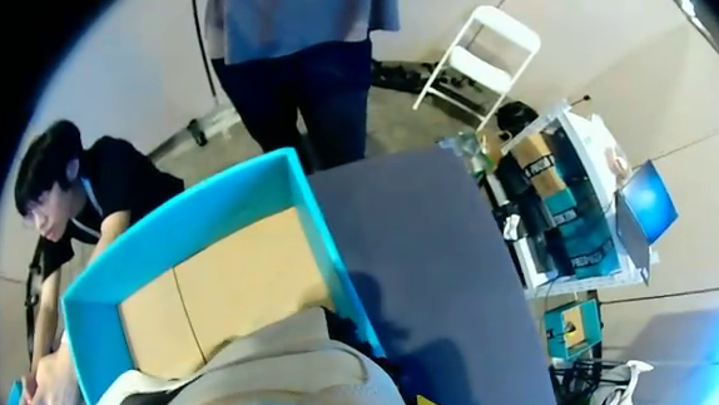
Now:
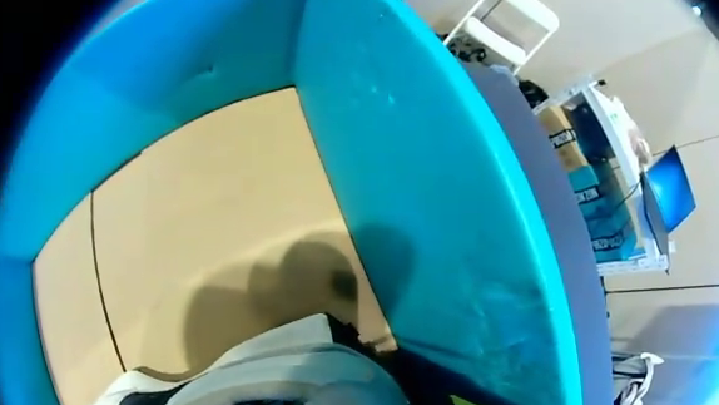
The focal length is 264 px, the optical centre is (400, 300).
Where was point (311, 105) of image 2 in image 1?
[304, 227]
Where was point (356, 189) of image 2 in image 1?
[328, 283]
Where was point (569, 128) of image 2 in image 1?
[547, 154]
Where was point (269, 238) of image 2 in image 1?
[290, 301]
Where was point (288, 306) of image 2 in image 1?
hidden
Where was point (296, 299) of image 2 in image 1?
hidden
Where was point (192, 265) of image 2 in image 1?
[250, 314]
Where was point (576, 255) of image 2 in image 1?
[498, 291]
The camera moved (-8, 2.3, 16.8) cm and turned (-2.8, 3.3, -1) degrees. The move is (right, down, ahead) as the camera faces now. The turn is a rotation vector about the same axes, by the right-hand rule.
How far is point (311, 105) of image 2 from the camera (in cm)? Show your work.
Same point in image 1: (304, 227)
Lens distortion: too large to triangulate
Depth: about 14.1 cm
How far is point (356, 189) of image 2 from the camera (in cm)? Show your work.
Same point in image 1: (328, 283)
Lens distortion: too large to triangulate
Depth: about 13.5 cm
